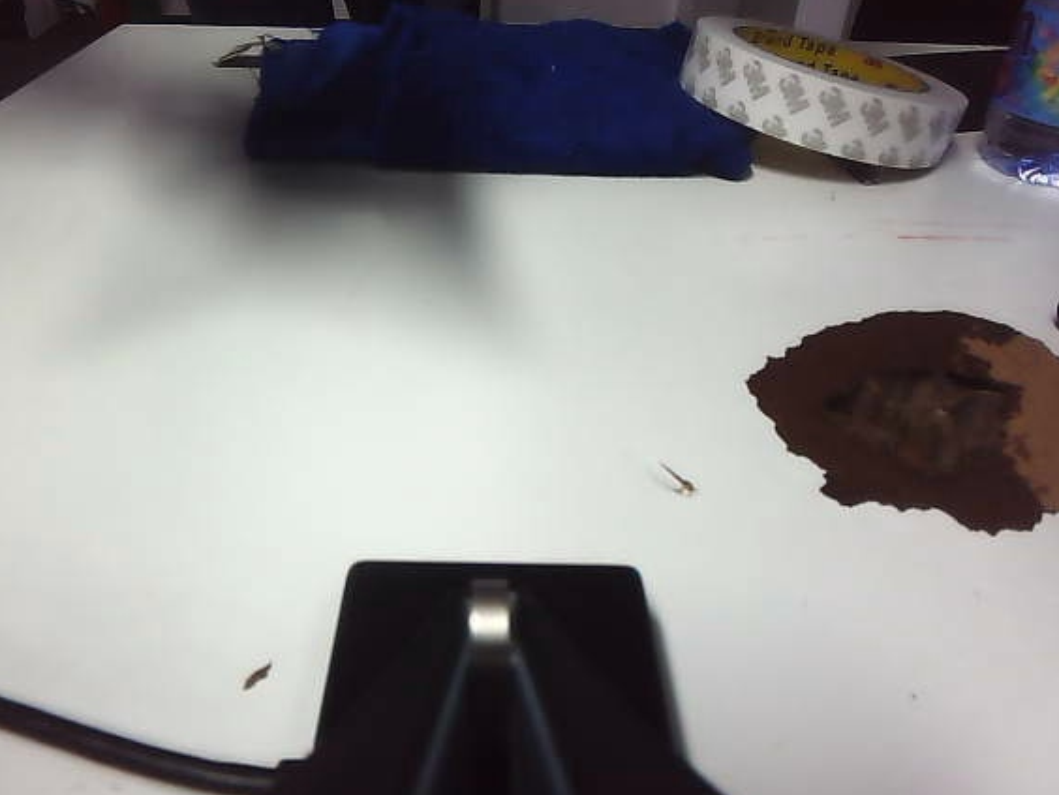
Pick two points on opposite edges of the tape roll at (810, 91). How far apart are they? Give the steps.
True size ≈ 10.6 cm
Edge pixels: (687, 50), (951, 138)
Size in pixels = √((951 - 687)² + (138 - 50)²) = 278 px
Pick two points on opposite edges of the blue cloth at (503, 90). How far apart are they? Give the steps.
True size ≈ 19.8 cm
Edge pixels: (262, 79), (695, 100)
Size in pixels = √((695 - 262)² + (100 - 79)²) = 434 px
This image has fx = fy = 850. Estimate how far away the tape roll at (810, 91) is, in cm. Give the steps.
Depth = focal length · true size / size in pixels = 850 · 10.6 / 278 = 32.4 cm
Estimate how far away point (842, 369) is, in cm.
22.8
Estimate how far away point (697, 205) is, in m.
0.310
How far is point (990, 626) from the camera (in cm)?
16.3
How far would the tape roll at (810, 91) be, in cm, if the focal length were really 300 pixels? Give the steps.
Depth = focal length · true size / size in pixels = 300 · 10.6 / 278 = 11.4 cm
